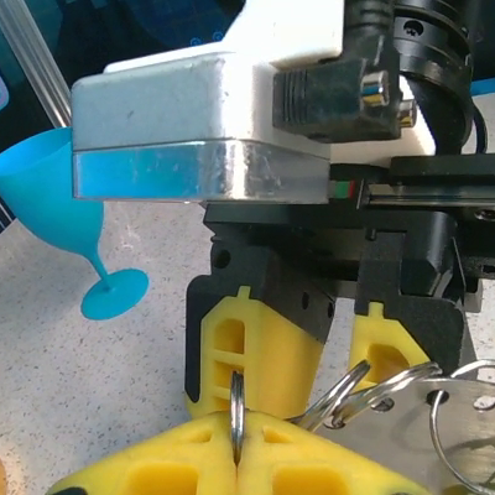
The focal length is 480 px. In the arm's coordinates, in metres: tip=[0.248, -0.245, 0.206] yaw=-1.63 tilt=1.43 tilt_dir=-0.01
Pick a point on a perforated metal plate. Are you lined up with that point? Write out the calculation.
Perforated metal plate: pixel (392, 444)
Where the gripper would land if lowered straight down: below the image
Error right in the image ≈ 0.029 m
Error up in the image ≈ 0.014 m
Image right, in the arm's axes = (cos(yaw), sin(yaw)) = (cos(-1.63), sin(-1.63)) = (-0.059, -0.998)
Image up, in the arm's axes = (-sin(yaw), cos(yaw)) = (0.998, -0.059)
Move = error right · image right + error up · image up = 0.029 · (-0.059, -0.998) + 0.014 · (0.998, -0.059) = (0.012, -0.030) m
Target = tip + move = (0.248, -0.245) + (0.012, -0.030) = (0.260, -0.275) m
Length of the move = √(0.012² + (-0.030)²) = 0.032 m
Lined up (within 0.02 m)? 0.032 ≥ 0.02, so no
